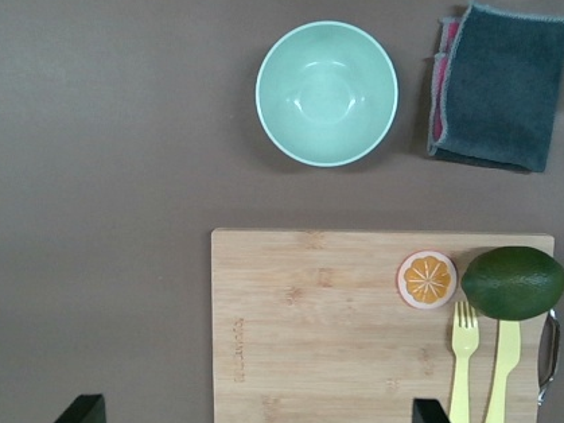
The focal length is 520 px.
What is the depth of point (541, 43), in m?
0.465
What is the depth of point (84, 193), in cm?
51.1
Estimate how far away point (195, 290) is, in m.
0.523
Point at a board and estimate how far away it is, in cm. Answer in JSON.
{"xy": [323, 342], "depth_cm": 51.7}
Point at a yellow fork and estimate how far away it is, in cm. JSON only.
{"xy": [465, 363], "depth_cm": 51.4}
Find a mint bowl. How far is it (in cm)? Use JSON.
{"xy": [326, 93], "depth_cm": 47.8}
